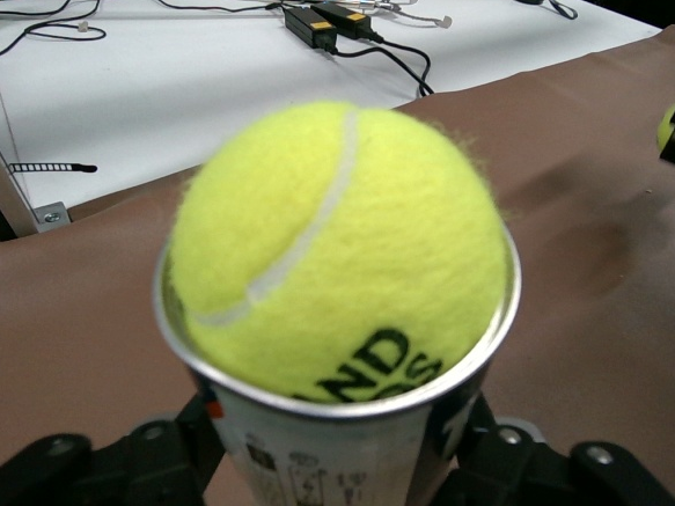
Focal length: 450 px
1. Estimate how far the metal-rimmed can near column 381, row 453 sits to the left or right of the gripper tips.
Close to 12 millimetres right.
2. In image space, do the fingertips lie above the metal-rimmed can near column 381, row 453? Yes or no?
Yes.
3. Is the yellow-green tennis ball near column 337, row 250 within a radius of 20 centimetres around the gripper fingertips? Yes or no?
yes
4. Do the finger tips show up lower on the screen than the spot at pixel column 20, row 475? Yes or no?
No.
